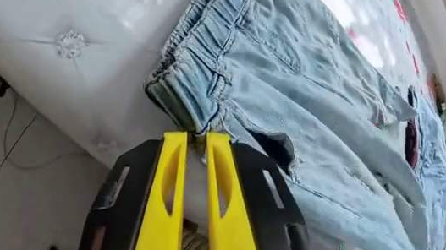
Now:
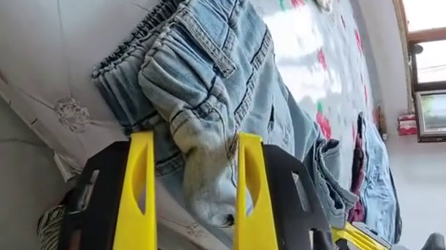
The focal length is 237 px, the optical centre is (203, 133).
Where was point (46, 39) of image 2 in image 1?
[75, 96]
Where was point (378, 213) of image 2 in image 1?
[436, 193]
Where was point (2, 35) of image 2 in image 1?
[42, 96]
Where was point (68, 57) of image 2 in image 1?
[94, 106]
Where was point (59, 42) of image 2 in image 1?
[85, 96]
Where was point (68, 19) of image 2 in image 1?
[88, 77]
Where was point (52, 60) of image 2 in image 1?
[83, 110]
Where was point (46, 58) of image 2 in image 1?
[78, 110]
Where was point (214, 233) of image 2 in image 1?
hidden
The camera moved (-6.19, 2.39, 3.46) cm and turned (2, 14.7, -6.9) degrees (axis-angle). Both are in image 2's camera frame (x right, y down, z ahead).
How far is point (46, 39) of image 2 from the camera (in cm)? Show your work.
Match in image 1: (75, 96)
Lens distortion: too large to triangulate
Depth by eye ≈ 16.1 cm
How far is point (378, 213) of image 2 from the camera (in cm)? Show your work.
Match in image 1: (436, 193)
Lens distortion: too large to triangulate
Depth by eye ≈ 93.6 cm
